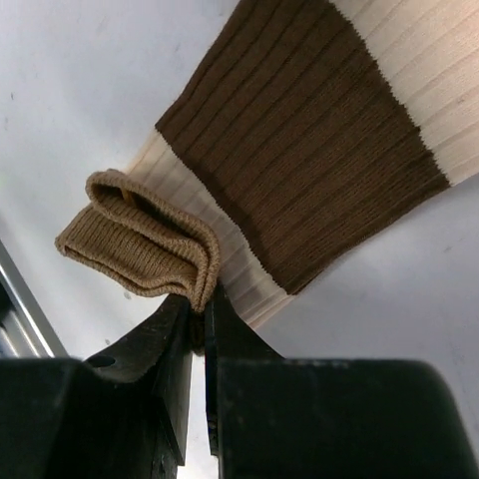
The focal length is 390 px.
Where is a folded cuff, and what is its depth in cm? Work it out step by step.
Position in the image: (142, 240)
Edges: (123, 286), (168, 203)
Span in the image = √((168 - 123)² + (286 - 203)²) = 94 px
Actual span ≈ 3.2 cm
Depth = focal length × actual span / span in the image = 390 × 3.2 / 94 = 13.3 cm
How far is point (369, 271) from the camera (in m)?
0.120
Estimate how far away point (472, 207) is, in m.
0.100
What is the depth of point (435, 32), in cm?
9.0
